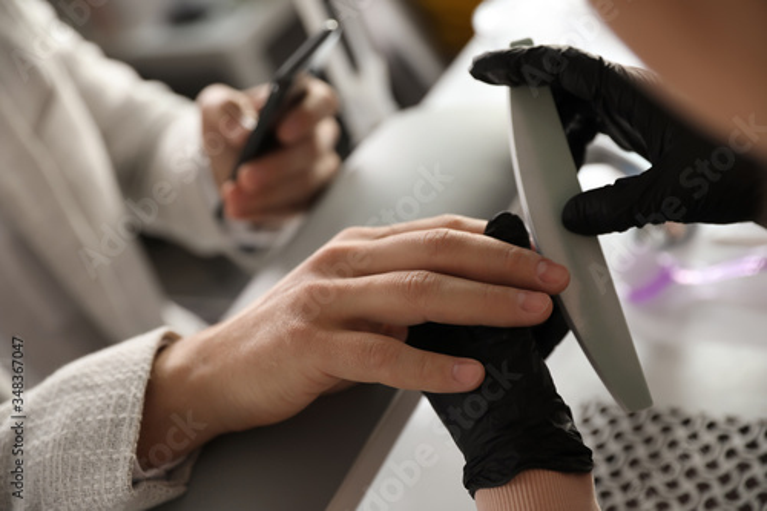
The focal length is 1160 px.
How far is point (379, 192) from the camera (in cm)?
66.6
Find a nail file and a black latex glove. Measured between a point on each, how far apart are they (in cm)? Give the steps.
Nail file: at (571, 249), depth ≈ 51.3 cm
Black latex glove: at (503, 395), depth ≈ 49.6 cm
Gap in the image plane ≈ 7.0 cm
Depth gap = 51.3 − 49.6 = 1.7 cm
Total distance = √(gap in the image plane² + depth gap²) = √(7.0² + 1.7²) = 7.2 cm
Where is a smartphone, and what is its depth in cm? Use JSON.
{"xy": [286, 94], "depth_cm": 74.2}
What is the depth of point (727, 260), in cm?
64.3
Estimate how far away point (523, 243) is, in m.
0.525
